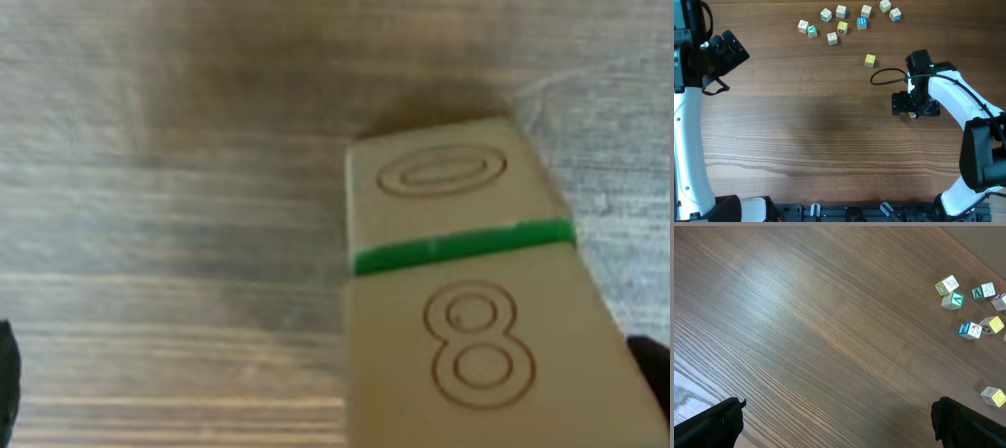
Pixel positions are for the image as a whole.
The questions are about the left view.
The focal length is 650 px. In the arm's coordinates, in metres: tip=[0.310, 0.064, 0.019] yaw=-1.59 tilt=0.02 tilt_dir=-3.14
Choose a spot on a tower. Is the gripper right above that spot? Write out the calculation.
Tower: at (470, 293)
Going straight down, the gripper lands at: (315, 240)
Error right in the image ≈ 0.020 m
Error up in the image ≈ 0.019 m, ignoring height (the point only appears below the landing spot because of the viewpoint)
Image right, in the arm's axes = (cos(yaw), sin(yaw)) = (cos(-1.59), sin(-1.59)) = (-0.019, -1.000)
Image up, in the arm's axes = (-sin(yaw), cos(yaw)) = (1.000, -0.019)
Move = error right × image right + error up × image up = 0.020 × (-0.019, -1.000) + 0.019 × (1.000, -0.019) = (0.019, -0.020) m
New position = tip + move = (0.310, 0.064) + (0.019, -0.020) = (0.329, 0.044) m
Length of the move = √(0.019² + (-0.020)²) = 0.028 m
Lined up (within 0.02 m)? 0.028 ≥ 0.02, so no
